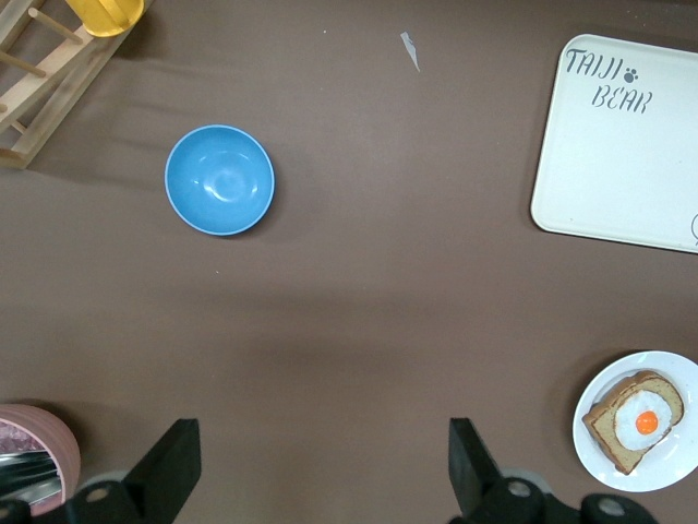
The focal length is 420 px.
Prompt: Depth-wise, point (524, 503) or point (469, 37): which comes first?
Response: point (524, 503)

Prompt: what depth is point (129, 390) at
(Unit: centimeters)
Response: 61

Prompt: Using depth, how far is point (351, 162) from point (461, 195)? (Unit: centimeters)
Response: 16

Prompt: What is the depth value of point (461, 195)? (Unit: centimeters)
Response: 59

